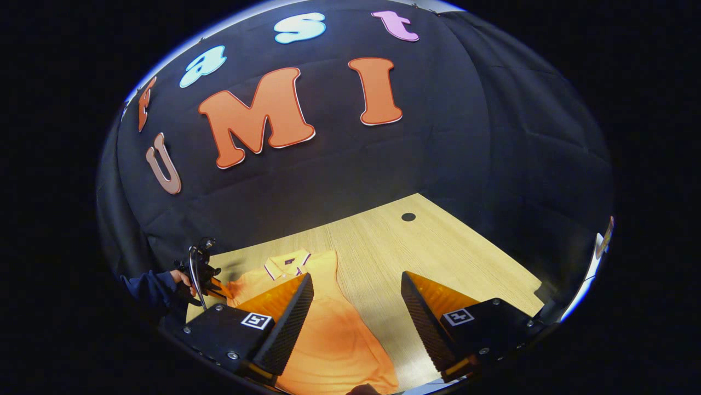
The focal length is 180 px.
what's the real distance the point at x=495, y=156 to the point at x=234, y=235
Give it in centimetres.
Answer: About 124.8 centimetres
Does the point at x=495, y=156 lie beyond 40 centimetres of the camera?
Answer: Yes
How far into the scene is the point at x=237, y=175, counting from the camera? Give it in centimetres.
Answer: About 49.4 centimetres
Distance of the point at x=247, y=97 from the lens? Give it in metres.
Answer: About 0.370 metres
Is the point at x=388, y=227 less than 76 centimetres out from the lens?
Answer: Yes
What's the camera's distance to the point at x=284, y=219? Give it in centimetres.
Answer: About 63.8 centimetres
